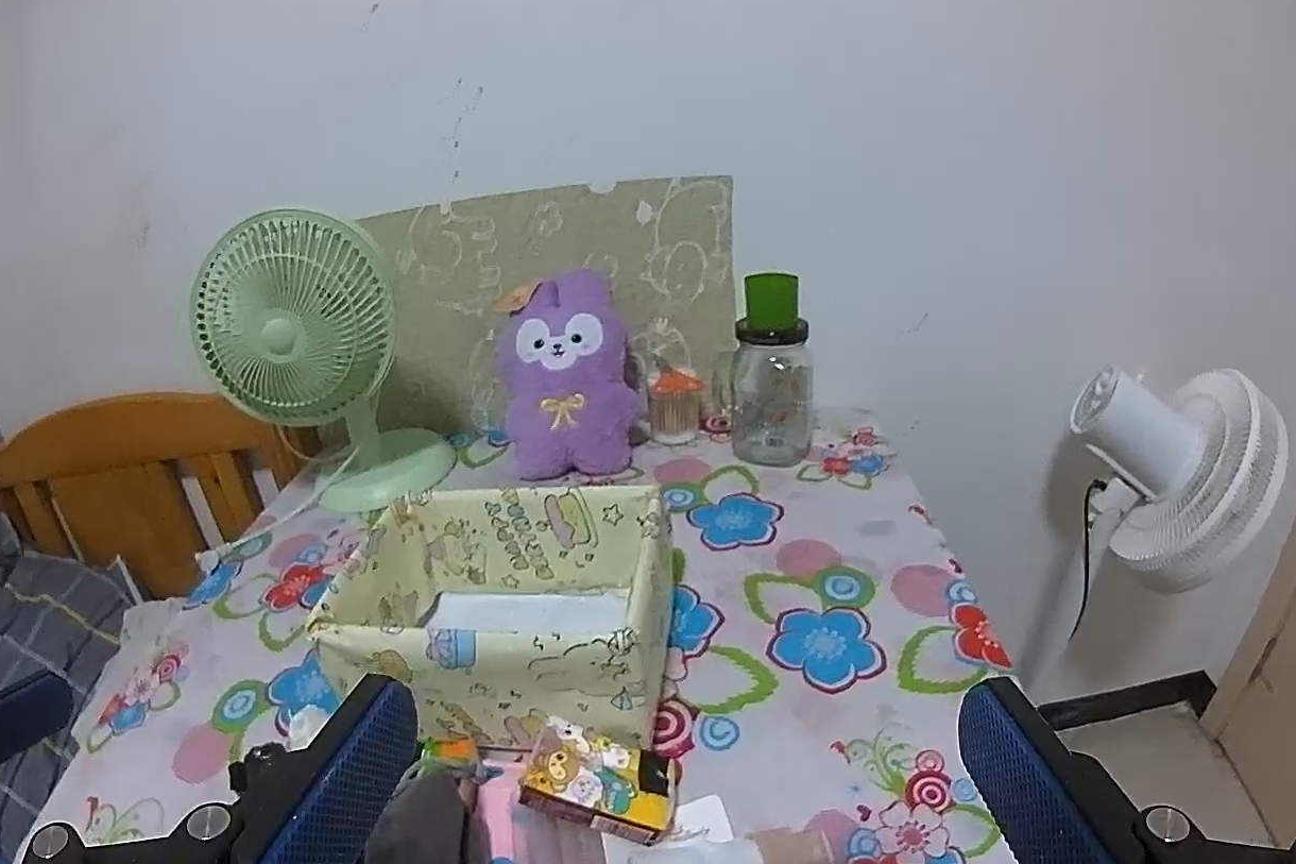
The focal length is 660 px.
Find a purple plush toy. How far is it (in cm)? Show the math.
Position in the image: (565, 379)
Opposite edges: (501, 384), (626, 368)
Apparent span = sqrt((626 - 501)^2 + (384 - 368)^2) = 126 px
Physical span: about 13.2 cm
Depth = focal length * physical span / apparent span = 660 * 13.2 / 126 = 69.1 cm
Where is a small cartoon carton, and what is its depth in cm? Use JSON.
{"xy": [597, 789], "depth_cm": 30.2}
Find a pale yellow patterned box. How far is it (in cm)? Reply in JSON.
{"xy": [501, 650], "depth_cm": 31.7}
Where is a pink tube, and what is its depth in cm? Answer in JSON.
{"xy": [499, 841], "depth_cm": 29.3}
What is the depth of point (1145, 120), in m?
0.573
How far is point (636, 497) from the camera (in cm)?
44.3
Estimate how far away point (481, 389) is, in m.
0.764
